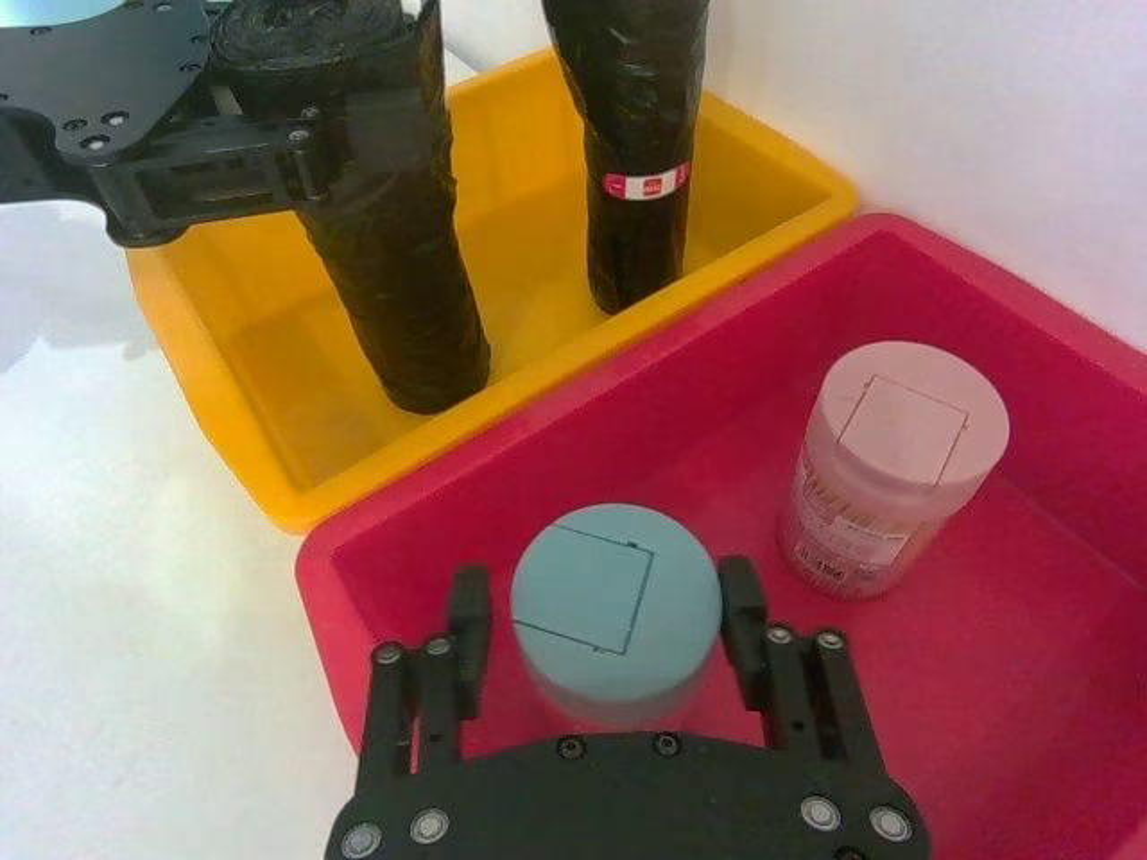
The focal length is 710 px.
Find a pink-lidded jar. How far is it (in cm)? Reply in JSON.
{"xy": [888, 466], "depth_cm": 18.1}
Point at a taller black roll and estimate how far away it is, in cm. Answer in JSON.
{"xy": [637, 146], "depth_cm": 24.9}
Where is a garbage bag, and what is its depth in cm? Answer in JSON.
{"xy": [386, 235], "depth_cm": 21.5}
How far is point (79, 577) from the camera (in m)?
0.272
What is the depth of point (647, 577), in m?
0.166
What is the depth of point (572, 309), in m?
0.331
